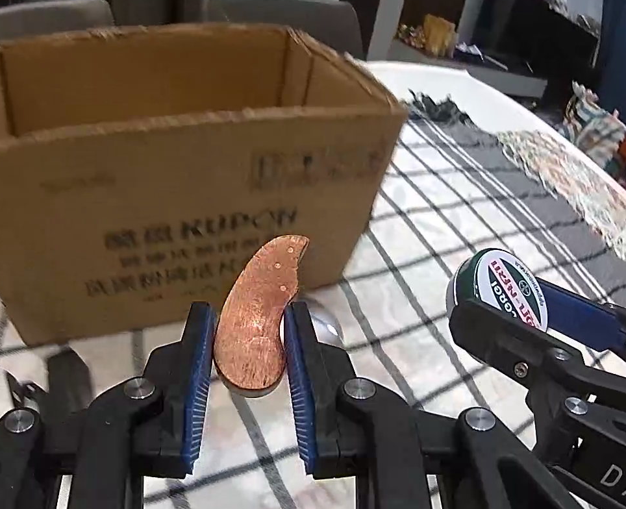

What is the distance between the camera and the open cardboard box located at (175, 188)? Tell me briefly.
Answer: Estimated at 16.7 centimeters.
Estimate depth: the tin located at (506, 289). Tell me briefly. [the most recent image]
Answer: It's about 14.7 centimeters away.
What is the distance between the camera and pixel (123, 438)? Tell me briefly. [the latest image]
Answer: Roughly 6.2 centimeters from the viewpoint.
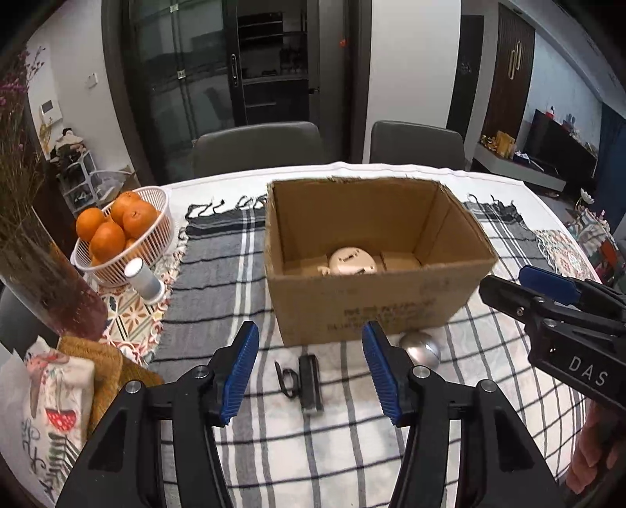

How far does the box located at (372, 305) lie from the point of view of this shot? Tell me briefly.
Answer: Looks like 22.1 centimeters.
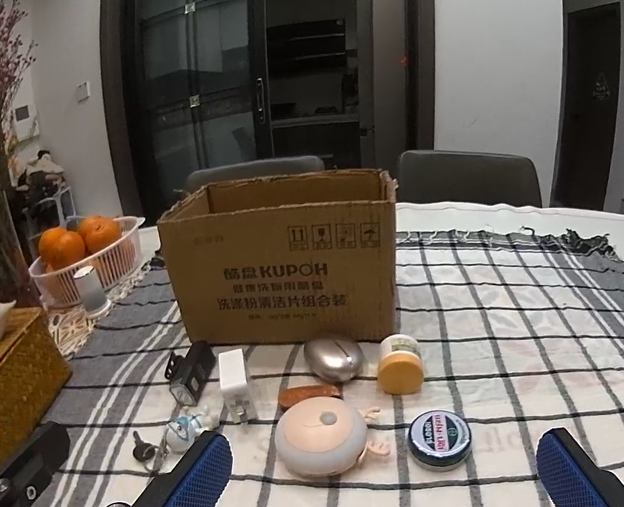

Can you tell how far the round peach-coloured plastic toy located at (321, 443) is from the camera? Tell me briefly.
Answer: Its depth is about 22.9 centimeters.
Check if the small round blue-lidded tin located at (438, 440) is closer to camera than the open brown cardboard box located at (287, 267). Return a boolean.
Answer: True
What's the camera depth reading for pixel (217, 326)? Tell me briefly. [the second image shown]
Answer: It's about 31.2 centimeters away.
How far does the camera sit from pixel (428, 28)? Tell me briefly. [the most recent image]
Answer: It's about 129.3 centimeters away.
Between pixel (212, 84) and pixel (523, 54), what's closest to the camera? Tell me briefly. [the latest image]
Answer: Should be pixel (523, 54).
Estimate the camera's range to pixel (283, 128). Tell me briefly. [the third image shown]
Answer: I'd say 340.2 centimeters.
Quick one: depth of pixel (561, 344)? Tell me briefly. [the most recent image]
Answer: I'd say 32.1 centimeters.
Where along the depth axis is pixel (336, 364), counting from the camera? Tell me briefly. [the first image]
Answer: Looks like 9.5 centimeters.
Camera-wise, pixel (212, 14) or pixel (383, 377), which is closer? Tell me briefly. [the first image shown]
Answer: That's pixel (383, 377).
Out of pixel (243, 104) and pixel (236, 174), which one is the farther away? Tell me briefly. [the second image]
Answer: Pixel (243, 104), by depth.
